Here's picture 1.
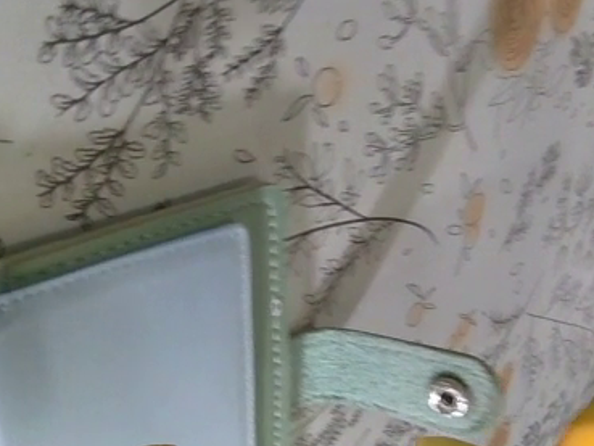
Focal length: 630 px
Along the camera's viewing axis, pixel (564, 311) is three hundred twenty-nine millimetres out.
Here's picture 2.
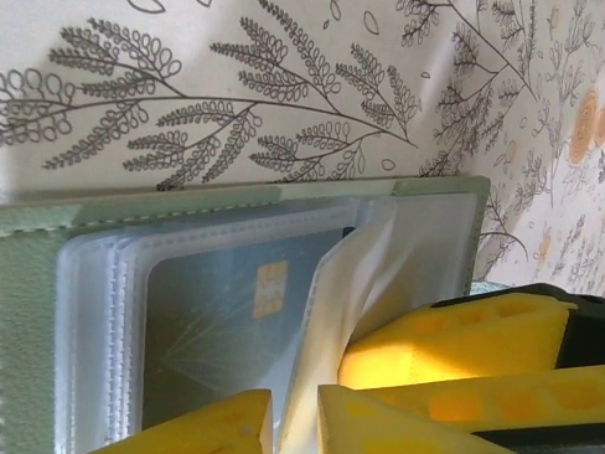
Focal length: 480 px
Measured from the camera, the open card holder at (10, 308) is sixty-seven millimetres away.
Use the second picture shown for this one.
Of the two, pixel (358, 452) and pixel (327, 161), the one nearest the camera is pixel (358, 452).
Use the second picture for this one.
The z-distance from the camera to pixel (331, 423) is seventy-five millimetres.
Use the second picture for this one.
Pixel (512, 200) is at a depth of two hundred ten millimetres.
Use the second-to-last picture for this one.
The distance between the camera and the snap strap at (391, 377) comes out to one hundred fifty-one millimetres.
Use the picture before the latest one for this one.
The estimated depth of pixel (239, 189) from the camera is one hundred twenty-nine millimetres.
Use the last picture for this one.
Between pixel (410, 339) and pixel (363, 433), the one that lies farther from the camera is pixel (410, 339).
